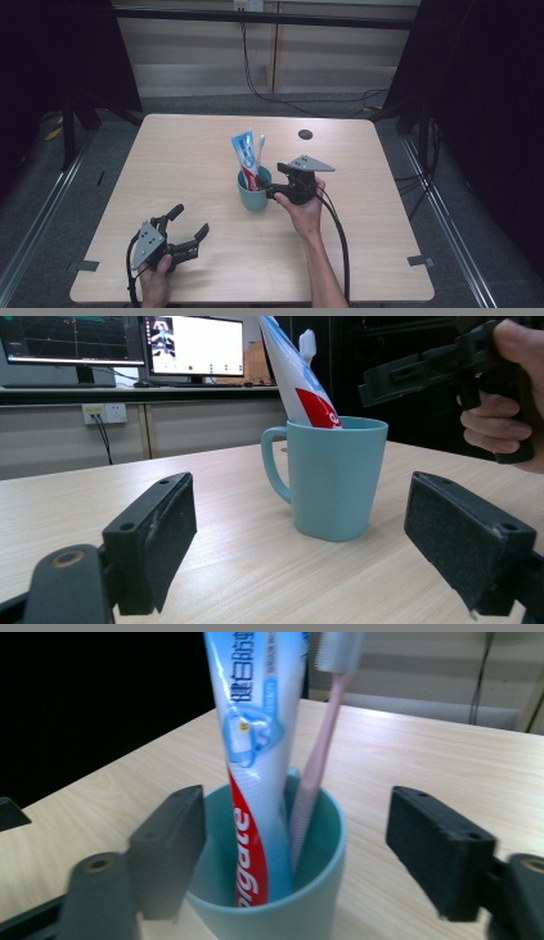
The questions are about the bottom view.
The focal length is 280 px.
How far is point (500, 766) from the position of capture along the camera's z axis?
287 millimetres

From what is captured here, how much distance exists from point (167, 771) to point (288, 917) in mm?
333

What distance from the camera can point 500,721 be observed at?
115.9cm

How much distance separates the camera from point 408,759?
1.050ft

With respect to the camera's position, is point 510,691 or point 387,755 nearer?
point 387,755

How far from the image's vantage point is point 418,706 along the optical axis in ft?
4.311

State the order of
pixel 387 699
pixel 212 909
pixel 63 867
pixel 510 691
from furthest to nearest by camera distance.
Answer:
pixel 387 699 → pixel 510 691 → pixel 63 867 → pixel 212 909

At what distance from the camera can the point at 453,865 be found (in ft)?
0.221

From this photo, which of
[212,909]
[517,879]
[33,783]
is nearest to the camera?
[517,879]

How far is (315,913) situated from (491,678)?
1.379 m

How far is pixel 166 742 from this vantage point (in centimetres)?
46.6

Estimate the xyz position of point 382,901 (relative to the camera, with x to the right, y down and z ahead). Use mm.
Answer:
(78, 82, 195)

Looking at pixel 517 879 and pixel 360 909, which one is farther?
pixel 360 909

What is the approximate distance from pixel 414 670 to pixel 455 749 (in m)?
1.113

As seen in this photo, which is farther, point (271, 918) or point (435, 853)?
point (271, 918)

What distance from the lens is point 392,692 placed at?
4.449ft

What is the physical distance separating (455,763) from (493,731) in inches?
3.45

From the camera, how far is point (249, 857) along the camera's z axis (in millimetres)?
137

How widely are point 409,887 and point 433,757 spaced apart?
17.9 centimetres

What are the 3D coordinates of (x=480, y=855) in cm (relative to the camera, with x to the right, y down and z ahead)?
(4.9, 1.7, 6.5)

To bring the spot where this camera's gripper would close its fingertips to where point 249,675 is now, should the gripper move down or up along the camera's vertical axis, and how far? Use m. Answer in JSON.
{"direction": "up", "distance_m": 0.055}

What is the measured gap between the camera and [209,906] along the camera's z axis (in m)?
0.099

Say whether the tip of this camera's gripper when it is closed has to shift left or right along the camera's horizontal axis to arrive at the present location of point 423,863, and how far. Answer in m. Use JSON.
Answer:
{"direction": "right", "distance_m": 0.036}

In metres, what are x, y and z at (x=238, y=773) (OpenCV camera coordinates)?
(-0.015, -0.005, 0.129)

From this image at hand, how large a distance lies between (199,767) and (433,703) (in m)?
1.266

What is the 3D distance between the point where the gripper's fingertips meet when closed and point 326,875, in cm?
3.1

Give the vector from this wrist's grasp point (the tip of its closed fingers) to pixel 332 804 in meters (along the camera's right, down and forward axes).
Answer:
(0.022, 0.003, 0.030)
